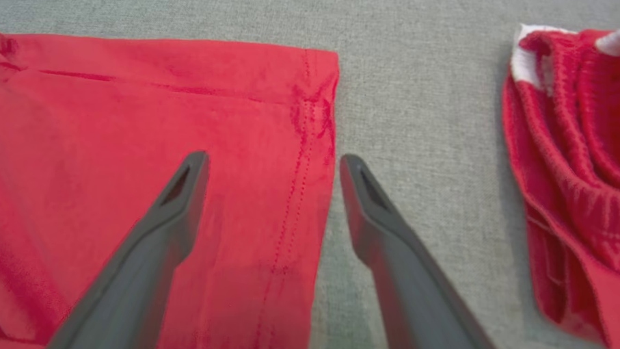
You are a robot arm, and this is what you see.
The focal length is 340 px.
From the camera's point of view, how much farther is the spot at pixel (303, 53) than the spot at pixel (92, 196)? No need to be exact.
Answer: 3 centimeters
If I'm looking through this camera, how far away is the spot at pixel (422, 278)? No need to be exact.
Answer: 7 centimeters
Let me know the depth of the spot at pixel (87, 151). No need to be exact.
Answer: 15 centimeters
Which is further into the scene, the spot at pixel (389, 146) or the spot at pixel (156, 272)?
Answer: the spot at pixel (389, 146)
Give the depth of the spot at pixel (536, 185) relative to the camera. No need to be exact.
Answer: 14 centimeters
